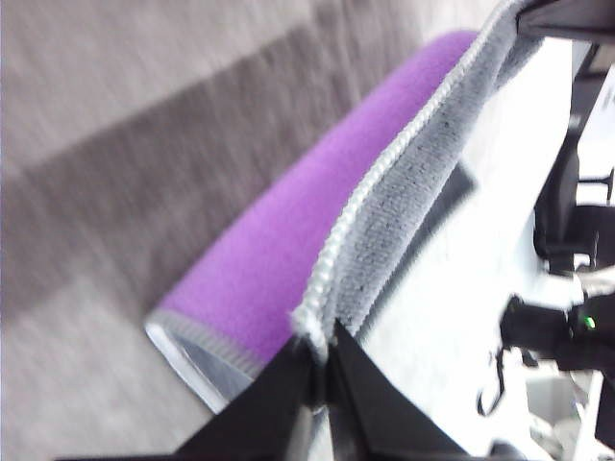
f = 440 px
[request] what is distance of the spot at pixel x=229, y=392 to the camera
Options: 0.751 metres | 1.602 metres | 0.165 metres | 0.352 metres
[reply] 0.165 metres
[request] Length of the straight line joining the spot at pixel x=197, y=130 and the spot at pixel x=92, y=98?
Options: 0.133 metres | 0.070 metres | 0.037 metres
[reply] 0.037 metres
[request] Tell me how far it is between the spot at pixel x=133, y=14 and the spot at pixel x=110, y=256.
Options: 0.119 metres | 0.077 metres
[reply] 0.077 metres
[request] closer one? the spot at pixel x=92, y=98 / the spot at pixel x=257, y=168
Options: the spot at pixel x=257, y=168 | the spot at pixel x=92, y=98
[reply] the spot at pixel x=92, y=98
